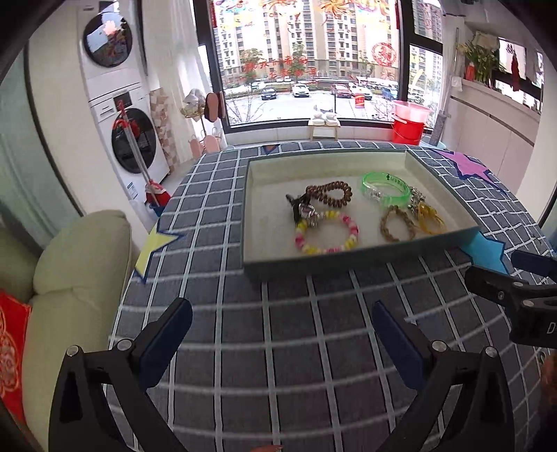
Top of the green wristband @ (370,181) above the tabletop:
1.9 cm
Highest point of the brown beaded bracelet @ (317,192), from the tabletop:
2.5 cm
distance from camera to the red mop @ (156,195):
111.4 cm
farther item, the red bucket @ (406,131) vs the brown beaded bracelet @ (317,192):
the red bucket
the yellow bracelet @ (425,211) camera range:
23.2 cm
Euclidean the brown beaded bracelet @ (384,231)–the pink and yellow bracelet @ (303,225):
9.5 cm
